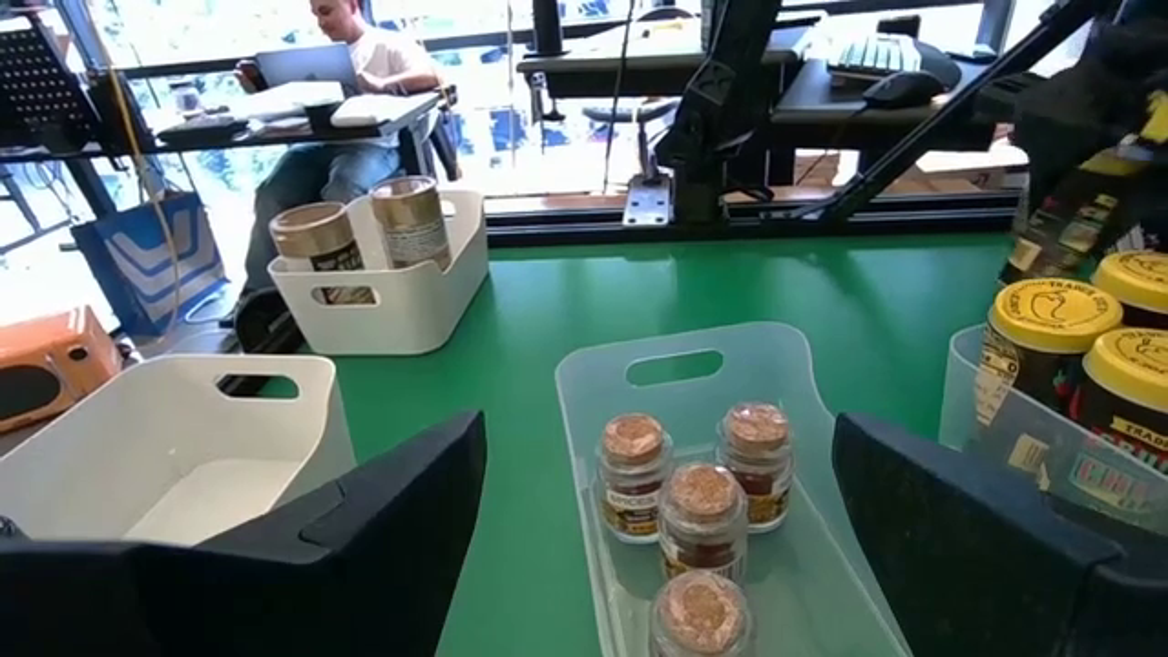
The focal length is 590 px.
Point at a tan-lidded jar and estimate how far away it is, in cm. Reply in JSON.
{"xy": [634, 440], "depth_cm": 28.6}
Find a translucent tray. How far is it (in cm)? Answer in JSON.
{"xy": [813, 592], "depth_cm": 28.4}
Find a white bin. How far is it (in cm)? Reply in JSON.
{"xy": [168, 458], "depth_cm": 37.1}
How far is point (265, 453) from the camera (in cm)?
38.4
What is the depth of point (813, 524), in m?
0.317
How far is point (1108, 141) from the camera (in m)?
0.344
